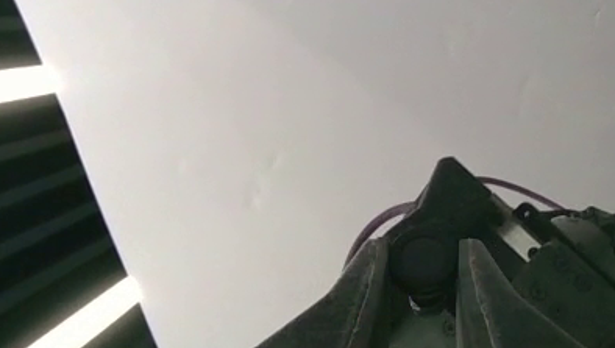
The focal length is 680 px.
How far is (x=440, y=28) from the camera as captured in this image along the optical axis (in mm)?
831

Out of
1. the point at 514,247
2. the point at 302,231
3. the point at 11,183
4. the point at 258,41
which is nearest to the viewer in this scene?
the point at 514,247

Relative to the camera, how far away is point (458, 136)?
86.4 cm

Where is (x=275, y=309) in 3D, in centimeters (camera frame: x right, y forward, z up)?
(-4.1, 101.0, -19.7)

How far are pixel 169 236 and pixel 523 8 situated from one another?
0.589 metres

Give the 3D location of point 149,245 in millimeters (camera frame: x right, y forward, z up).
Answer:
(-222, 1038, -103)

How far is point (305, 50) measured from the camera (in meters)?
0.889

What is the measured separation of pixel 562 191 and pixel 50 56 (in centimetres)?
71.6

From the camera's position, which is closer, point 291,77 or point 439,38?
point 439,38

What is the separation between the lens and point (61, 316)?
8.747 ft

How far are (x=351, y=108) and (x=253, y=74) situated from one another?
0.138m

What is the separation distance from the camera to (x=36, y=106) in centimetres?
266.7

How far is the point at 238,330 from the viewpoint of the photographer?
1038 millimetres

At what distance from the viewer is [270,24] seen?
35.12 inches

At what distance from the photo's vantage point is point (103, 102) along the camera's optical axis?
0.990 meters

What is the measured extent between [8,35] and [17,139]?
38.9 cm

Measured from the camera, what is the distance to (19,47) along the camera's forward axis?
2.688 m

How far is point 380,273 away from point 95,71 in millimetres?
926

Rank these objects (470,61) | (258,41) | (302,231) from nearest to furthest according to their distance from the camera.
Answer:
(470,61), (258,41), (302,231)

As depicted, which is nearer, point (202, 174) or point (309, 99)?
point (309, 99)

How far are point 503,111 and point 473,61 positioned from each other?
7.5cm

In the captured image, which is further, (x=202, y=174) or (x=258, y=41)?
(x=202, y=174)

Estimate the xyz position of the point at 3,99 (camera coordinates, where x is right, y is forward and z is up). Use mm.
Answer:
(-978, 2425, 249)
